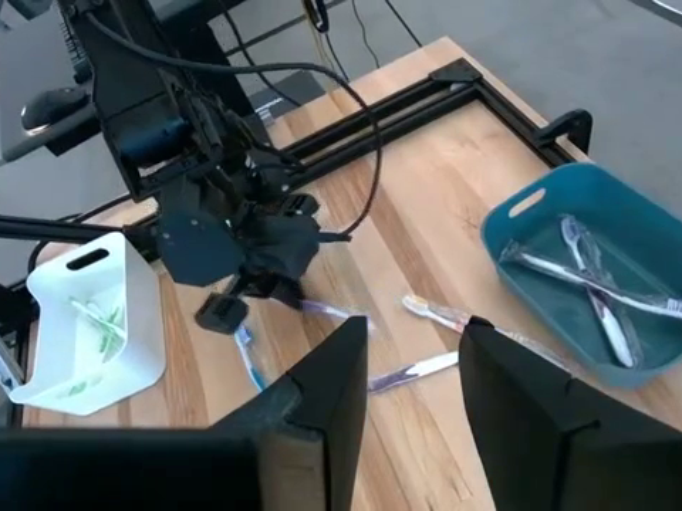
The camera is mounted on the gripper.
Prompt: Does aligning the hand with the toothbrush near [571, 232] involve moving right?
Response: Yes

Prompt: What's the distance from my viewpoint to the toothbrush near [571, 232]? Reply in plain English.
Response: Close to 49.7 cm.

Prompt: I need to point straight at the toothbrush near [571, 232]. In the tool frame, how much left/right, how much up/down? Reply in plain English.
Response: It's 20.5 cm right and 9.2 cm down in the gripper's frame.

